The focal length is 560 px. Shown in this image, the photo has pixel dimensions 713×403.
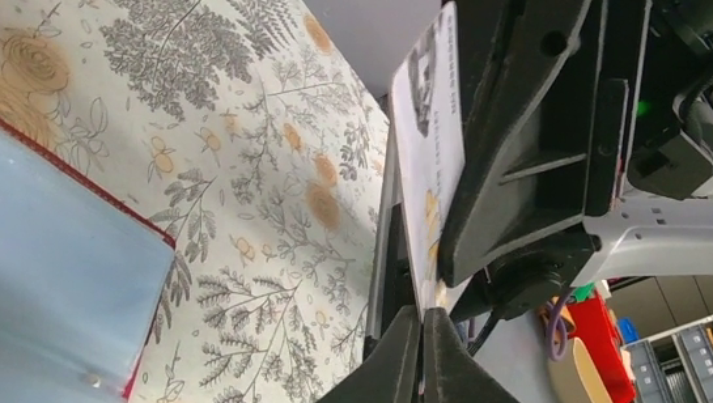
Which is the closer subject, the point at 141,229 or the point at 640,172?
the point at 141,229

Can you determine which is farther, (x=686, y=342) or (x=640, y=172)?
(x=686, y=342)

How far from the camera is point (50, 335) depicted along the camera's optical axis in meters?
0.20

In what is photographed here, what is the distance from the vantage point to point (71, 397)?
7.66 inches

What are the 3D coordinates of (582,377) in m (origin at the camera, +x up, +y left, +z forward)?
(-0.239, -0.307, 0.716)

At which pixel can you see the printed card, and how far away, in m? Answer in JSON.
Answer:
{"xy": [427, 147], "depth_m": 0.130}

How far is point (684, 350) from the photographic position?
3702 mm

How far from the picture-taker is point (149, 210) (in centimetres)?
28.0

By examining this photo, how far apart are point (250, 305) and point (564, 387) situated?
55.2 cm

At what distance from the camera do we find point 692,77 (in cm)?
26.3

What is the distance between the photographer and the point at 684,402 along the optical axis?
350.3 cm

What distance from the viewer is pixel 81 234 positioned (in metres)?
0.23

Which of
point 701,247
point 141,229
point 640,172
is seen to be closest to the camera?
point 141,229

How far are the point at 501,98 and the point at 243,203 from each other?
210 mm

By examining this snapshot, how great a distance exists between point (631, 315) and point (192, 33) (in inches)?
181.39

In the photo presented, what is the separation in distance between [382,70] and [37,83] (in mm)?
454

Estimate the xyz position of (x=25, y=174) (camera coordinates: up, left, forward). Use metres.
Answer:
(0.009, 0.119, 0.223)

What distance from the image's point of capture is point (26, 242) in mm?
218
